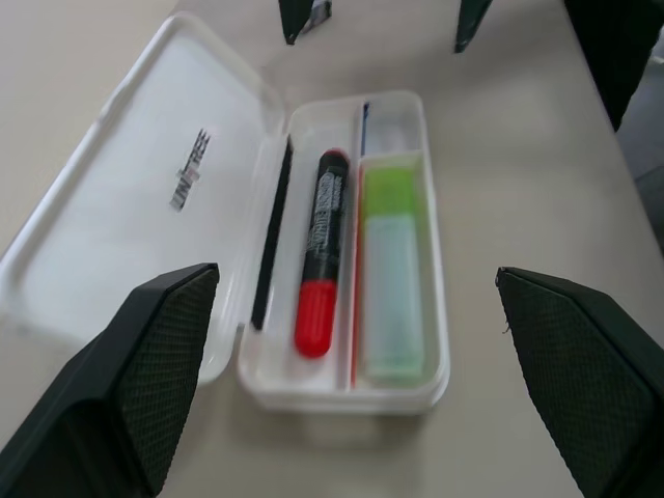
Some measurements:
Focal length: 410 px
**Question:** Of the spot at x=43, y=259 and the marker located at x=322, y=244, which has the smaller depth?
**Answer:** spot at x=43, y=259

